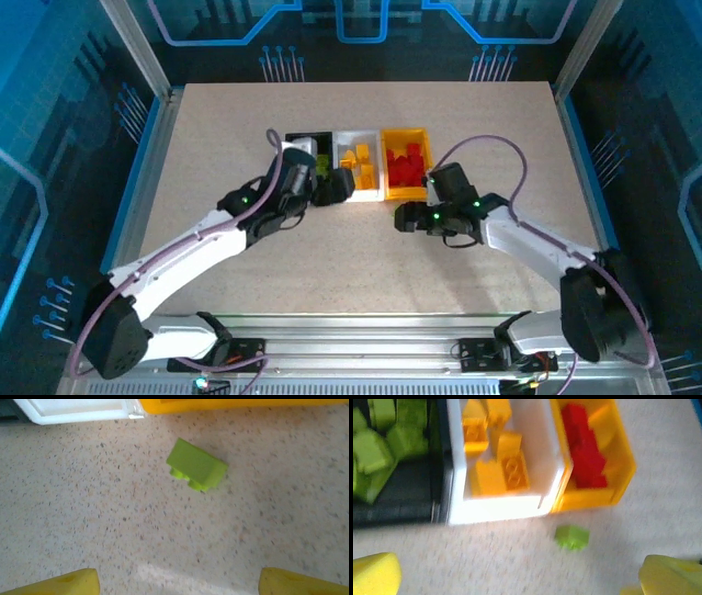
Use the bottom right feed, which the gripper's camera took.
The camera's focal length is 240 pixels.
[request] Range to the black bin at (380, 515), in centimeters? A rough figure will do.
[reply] Approx. 21 centimeters.
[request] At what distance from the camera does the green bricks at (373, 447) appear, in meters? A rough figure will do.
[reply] Approx. 0.22 meters.
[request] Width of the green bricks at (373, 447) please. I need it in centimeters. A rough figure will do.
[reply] Approx. 3 centimeters.
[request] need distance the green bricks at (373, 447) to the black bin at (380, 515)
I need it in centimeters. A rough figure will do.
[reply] Approx. 6 centimeters.
